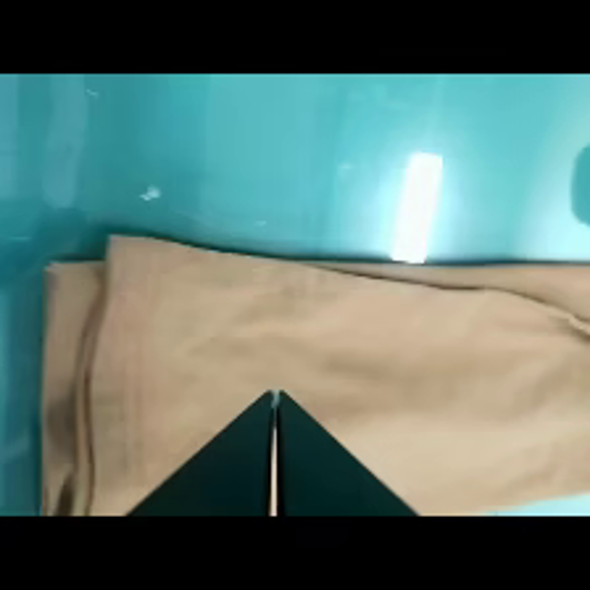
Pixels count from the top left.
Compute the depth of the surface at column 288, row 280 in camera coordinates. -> 32.0 centimeters
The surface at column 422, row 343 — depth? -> 36.0 centimeters
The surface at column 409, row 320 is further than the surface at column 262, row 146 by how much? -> 5.9 centimeters
